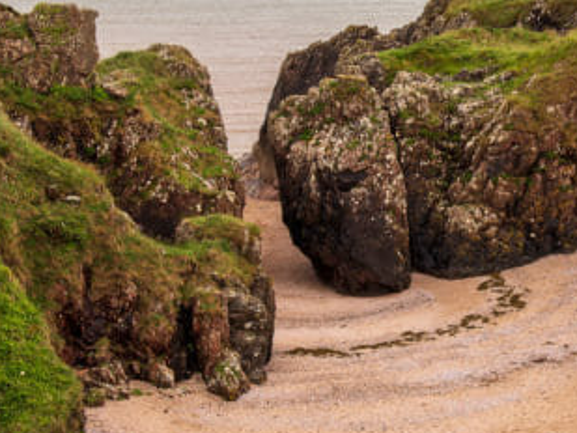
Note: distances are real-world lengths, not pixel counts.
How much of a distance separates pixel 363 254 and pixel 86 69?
15.0 meters

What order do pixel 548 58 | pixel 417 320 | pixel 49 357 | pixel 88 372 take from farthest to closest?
pixel 548 58
pixel 417 320
pixel 88 372
pixel 49 357

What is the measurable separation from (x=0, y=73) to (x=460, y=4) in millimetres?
46574

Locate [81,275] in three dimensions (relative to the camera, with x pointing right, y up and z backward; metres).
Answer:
(-6.35, -1.81, -29.63)

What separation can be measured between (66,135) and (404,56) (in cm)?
2019

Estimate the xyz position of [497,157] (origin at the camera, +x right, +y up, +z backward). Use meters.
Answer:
(10.24, 2.88, -43.00)

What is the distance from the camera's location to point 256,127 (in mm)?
72938

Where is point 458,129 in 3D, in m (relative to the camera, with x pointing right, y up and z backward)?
(8.65, 4.43, -44.91)

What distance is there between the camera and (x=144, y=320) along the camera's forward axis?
99.4 ft

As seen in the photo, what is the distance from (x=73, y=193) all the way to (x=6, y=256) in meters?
3.64

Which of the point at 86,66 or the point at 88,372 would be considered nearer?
the point at 88,372

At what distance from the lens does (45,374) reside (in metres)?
23.7

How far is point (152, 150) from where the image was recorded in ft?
137

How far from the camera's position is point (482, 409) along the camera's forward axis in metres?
29.1

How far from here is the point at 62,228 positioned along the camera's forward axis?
29.7 m

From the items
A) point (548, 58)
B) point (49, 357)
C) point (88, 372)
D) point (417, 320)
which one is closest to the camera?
point (49, 357)

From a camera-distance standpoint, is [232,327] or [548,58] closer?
[232,327]

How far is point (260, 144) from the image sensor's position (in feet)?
214

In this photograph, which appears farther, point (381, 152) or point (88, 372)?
point (381, 152)

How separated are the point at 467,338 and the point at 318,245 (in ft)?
34.8

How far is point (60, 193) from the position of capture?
30682mm

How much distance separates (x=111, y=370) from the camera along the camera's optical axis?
2946cm

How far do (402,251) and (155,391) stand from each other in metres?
16.1
